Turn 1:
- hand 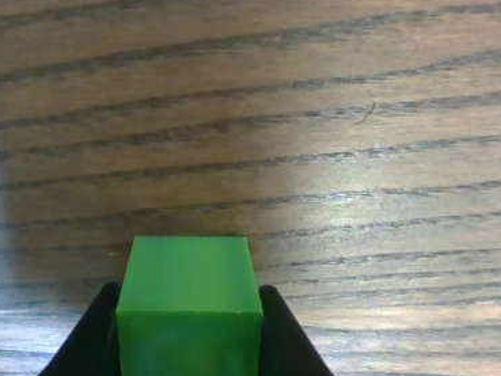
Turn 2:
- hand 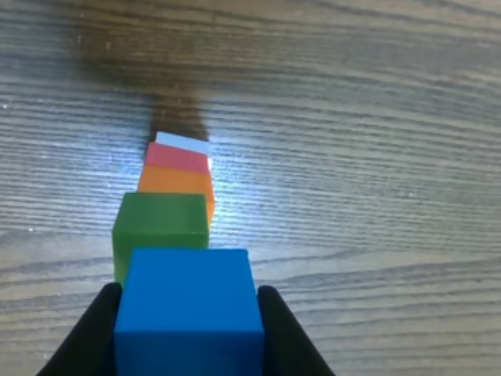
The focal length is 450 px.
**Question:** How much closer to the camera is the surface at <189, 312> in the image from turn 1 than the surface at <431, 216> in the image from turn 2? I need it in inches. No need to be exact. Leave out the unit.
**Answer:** 7

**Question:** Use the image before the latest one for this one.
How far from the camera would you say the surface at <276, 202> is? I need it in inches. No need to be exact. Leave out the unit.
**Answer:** 4

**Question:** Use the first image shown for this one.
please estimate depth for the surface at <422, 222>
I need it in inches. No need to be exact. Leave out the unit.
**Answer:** 4

